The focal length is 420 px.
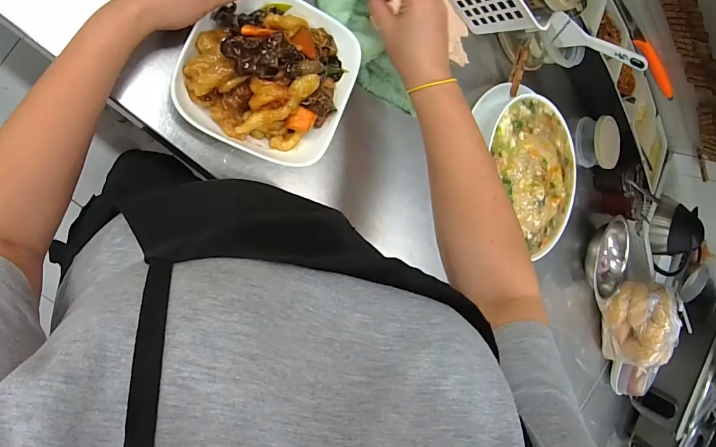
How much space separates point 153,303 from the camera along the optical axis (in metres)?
0.136

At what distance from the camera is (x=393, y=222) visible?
1.626ft

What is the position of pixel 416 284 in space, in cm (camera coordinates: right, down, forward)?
(3.2, 3.2, 22.5)

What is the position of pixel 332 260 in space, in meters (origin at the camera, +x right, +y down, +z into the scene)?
(-0.012, 0.018, 0.207)

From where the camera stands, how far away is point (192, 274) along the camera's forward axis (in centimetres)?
15.3

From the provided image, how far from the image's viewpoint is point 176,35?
1.077 ft

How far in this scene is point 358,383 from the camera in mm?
171

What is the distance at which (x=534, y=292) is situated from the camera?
32.2 cm

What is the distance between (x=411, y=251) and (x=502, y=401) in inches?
12.20

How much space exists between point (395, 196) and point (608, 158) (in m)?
0.413

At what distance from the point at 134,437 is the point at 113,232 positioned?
0.214 metres

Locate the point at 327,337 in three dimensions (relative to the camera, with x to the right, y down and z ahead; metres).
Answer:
(-0.012, 0.049, 0.178)

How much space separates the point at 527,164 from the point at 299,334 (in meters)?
0.421

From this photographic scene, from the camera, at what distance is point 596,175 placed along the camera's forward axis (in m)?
0.697

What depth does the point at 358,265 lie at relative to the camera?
0.213 metres

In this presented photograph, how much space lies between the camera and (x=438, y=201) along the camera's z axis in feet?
1.189

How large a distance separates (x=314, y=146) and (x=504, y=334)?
0.224m
